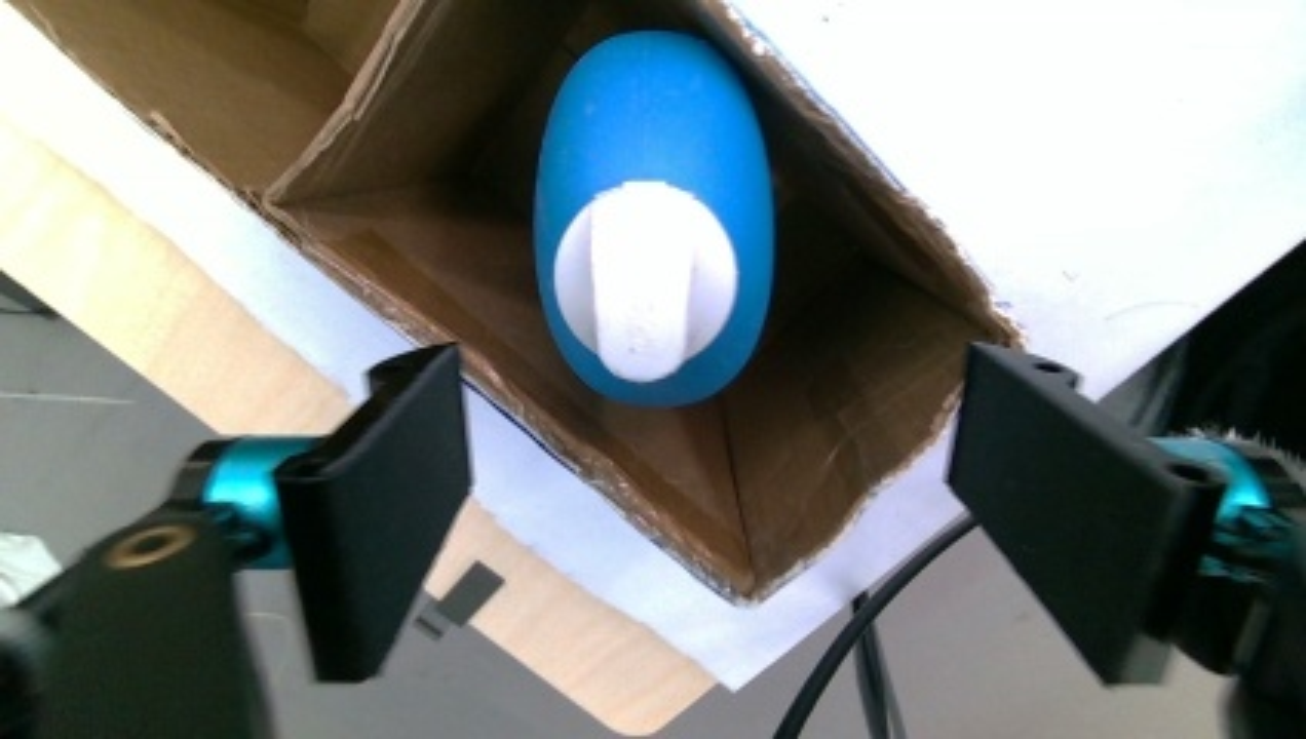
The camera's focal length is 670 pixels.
Q1. Would the part of the box @ (355, 109) survive a crop that discards the left half of the image?
[A] yes
[B] no
A1. [B] no

Q2. Which side of the box @ (355, 109) do I nudge, right or left, so it ends up closer to the middle of the image?
[A] left
[B] right
A2. [A] left

